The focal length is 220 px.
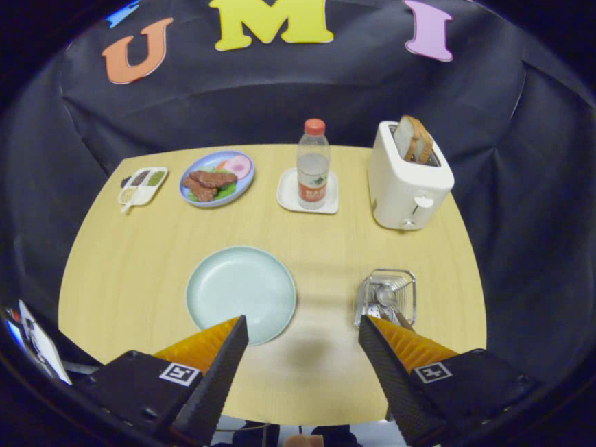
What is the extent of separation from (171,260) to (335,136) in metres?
0.643

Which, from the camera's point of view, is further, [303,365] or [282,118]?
[282,118]

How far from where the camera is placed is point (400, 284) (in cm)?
32.1

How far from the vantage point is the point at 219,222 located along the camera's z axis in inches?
18.50

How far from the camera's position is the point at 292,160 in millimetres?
578

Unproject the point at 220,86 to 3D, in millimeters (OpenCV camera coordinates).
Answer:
(-242, -483, 519)

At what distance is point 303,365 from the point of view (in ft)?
0.961

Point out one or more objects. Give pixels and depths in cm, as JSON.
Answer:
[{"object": "tabletop", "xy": [147, 249], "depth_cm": 43.2}, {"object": "white square coaster", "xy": [290, 196], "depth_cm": 50.0}]

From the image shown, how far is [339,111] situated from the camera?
59.8 centimetres

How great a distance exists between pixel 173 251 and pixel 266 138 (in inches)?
20.46

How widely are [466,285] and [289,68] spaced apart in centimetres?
77.3

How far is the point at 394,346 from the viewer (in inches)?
3.64

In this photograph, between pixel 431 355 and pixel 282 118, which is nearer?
pixel 431 355

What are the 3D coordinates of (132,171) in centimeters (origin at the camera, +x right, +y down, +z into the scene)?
(-60.2, -22.0, 60.7)

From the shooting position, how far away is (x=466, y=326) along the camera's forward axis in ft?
0.965

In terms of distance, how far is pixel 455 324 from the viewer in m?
0.303

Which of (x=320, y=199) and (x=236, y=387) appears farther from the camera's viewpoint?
(x=320, y=199)

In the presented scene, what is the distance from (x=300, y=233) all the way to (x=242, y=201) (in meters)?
0.166
